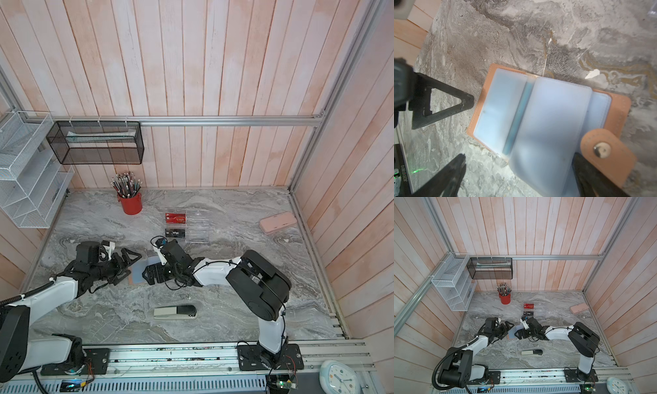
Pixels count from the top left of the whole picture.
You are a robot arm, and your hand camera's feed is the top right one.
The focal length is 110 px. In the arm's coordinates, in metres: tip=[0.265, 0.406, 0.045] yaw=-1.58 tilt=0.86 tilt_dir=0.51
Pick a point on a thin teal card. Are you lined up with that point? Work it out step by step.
Thin teal card: pixel (518, 115)
Going straight down, the gripper lands at: (526, 156)
Error right in the picture: about -0.012 m
Error up in the picture: about 0.037 m
Picture right, in the arm's axes = (cos(yaw), sin(yaw)) = (cos(-1.58), sin(-1.58)) = (-0.009, -1.000)
Picture up, in the arm's axes = (-sin(yaw), cos(yaw)) = (1.000, -0.009)
Move = error right * picture right + error up * picture up = -0.012 * (-0.009, -1.000) + 0.037 * (1.000, -0.009) = (0.037, 0.012) m
Target = tip + move = (0.265, 0.406) + (0.037, 0.012) = (0.302, 0.418) m
Length of the move = sqrt(0.037^2 + 0.012^2) = 0.039 m
Lined up (within 0.02 m)? 0.039 >= 0.02, so no
